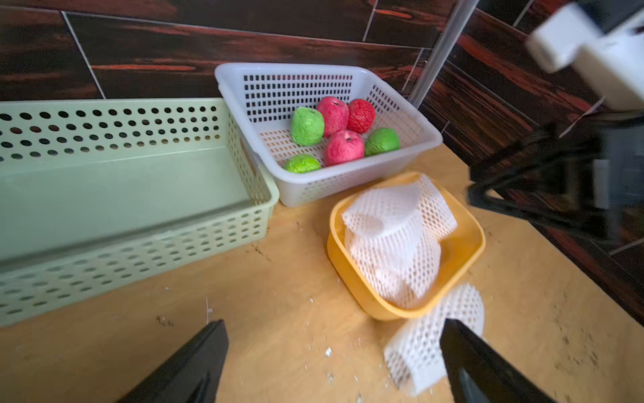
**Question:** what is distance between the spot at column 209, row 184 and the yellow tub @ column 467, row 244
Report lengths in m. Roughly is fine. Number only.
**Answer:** 0.41

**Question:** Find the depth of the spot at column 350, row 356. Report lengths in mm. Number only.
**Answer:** 265

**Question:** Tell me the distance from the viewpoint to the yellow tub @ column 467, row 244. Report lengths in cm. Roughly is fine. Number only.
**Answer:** 36

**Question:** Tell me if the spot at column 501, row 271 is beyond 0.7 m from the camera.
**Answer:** no

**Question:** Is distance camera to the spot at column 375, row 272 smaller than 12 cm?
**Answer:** no

